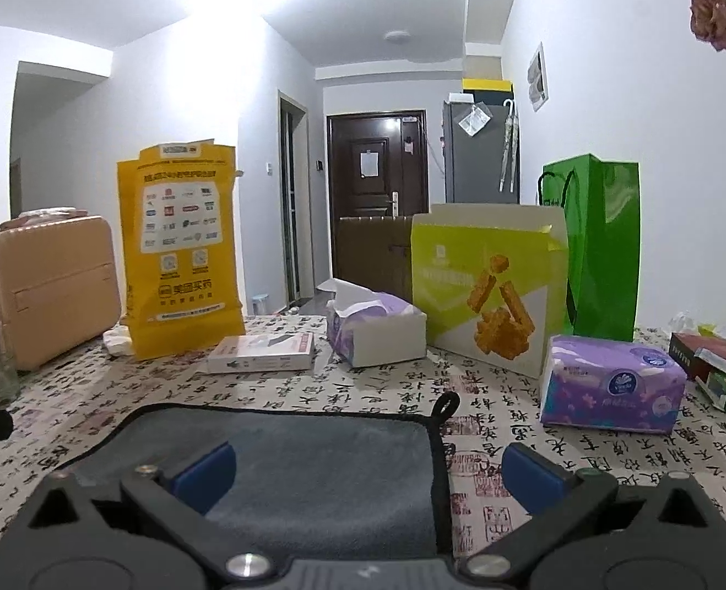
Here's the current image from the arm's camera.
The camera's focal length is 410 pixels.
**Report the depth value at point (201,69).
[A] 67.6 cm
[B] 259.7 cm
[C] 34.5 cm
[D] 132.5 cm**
[B]

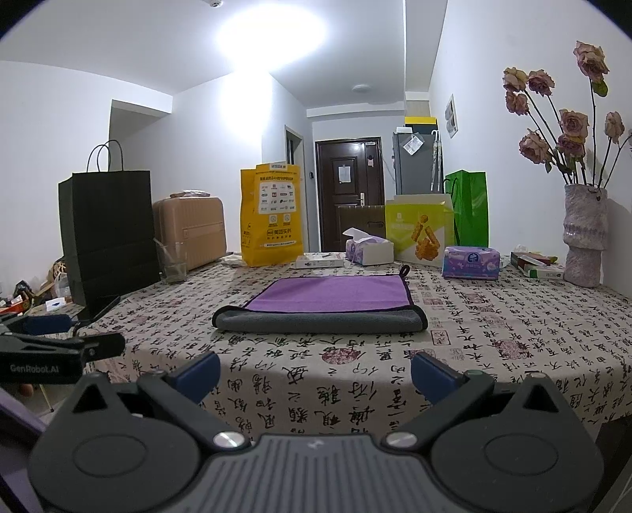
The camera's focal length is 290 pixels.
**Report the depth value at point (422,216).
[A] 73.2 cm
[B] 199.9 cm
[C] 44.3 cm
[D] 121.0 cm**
[A]

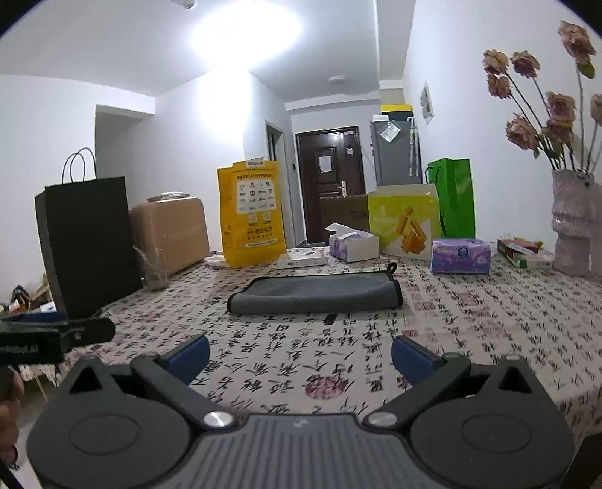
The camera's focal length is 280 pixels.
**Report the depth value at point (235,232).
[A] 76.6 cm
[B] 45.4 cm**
[A]

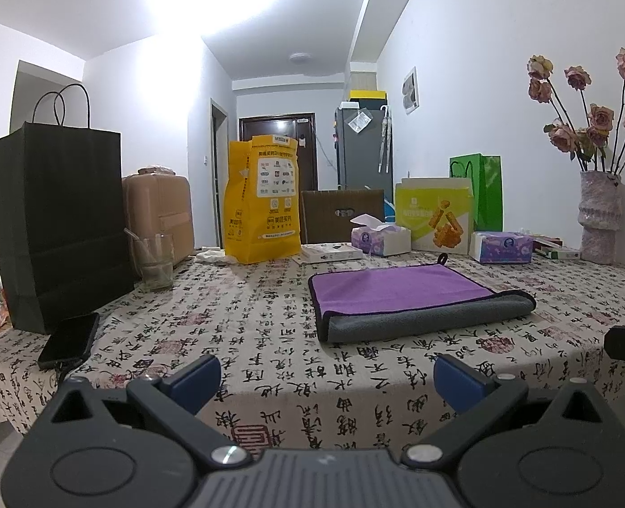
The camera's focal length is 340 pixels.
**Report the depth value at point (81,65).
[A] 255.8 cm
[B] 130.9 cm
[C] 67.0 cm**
[A]

